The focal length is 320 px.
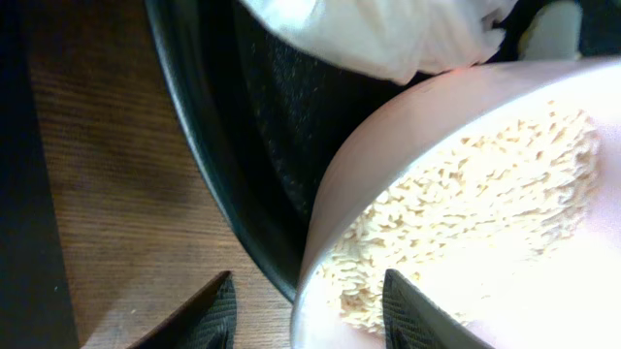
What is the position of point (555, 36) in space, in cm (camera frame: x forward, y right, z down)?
(9.1, 7.1, -4.0)

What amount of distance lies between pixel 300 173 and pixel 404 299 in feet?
0.162

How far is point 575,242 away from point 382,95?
8.9cm

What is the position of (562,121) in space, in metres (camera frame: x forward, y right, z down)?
(0.090, 0.073, -0.015)

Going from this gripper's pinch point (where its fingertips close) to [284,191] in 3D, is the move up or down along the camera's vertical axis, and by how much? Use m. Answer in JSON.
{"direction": "up", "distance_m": 0.028}

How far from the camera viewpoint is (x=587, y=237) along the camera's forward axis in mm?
110

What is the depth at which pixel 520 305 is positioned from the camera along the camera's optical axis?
0.121m

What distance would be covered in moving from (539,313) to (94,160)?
0.539 ft

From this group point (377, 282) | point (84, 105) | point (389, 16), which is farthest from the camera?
point (377, 282)

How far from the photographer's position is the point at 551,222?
105 millimetres

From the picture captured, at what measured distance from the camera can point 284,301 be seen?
135 millimetres

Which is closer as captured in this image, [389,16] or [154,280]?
[389,16]

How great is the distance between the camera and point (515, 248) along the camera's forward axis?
0.108 metres

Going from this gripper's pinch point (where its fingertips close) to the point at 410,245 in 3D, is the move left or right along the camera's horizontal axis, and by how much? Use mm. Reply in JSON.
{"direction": "right", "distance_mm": 33}

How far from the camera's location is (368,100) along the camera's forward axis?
0.097 m

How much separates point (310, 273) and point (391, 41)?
52 millimetres

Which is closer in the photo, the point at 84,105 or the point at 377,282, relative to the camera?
the point at 84,105

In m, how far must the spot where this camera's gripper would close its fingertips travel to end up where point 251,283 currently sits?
0.040

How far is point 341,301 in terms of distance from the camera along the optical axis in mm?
105

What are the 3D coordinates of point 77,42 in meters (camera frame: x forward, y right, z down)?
(0.078, -0.059, -0.033)

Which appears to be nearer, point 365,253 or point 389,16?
point 389,16

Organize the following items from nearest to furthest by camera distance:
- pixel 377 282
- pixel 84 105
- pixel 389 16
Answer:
1. pixel 389 16
2. pixel 84 105
3. pixel 377 282

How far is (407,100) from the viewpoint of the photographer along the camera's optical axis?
0.077 metres

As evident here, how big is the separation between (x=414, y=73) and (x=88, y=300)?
13.3 cm

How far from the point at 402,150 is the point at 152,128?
70 millimetres

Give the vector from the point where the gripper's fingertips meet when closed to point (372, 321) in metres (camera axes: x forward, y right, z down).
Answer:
(0.016, 0.023, 0.018)

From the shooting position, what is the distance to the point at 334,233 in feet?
0.211
